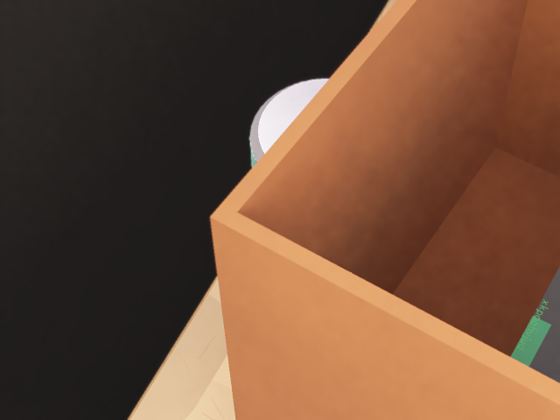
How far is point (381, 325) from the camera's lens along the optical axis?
12.39 inches

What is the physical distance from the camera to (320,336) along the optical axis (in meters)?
0.343

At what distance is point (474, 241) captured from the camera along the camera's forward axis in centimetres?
58.5

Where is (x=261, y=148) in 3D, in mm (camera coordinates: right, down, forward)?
(-9, -29, 489)

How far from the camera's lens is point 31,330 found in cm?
116.5

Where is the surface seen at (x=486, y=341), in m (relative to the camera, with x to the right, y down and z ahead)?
(0.107, 0.069, 0.547)

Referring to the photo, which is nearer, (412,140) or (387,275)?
(412,140)

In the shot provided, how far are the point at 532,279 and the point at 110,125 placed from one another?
694mm

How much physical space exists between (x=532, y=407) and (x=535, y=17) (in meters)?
0.291

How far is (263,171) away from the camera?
0.339 metres

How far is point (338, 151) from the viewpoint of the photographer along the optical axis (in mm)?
387

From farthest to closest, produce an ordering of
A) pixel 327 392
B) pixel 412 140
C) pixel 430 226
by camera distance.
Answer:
pixel 430 226 → pixel 412 140 → pixel 327 392

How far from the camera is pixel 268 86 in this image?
160.0 cm

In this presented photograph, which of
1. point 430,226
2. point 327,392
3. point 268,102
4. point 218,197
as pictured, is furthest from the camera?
point 218,197

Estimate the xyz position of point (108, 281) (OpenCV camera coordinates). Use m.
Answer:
(-0.214, 0.089, 1.311)

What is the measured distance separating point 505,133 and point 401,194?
0.148m

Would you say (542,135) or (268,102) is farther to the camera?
(542,135)

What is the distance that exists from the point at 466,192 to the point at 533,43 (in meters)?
0.098

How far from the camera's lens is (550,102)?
1.880ft

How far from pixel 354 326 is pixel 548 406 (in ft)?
0.209

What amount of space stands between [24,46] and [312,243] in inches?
24.46

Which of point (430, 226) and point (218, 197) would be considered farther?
point (218, 197)

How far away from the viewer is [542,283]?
0.568m
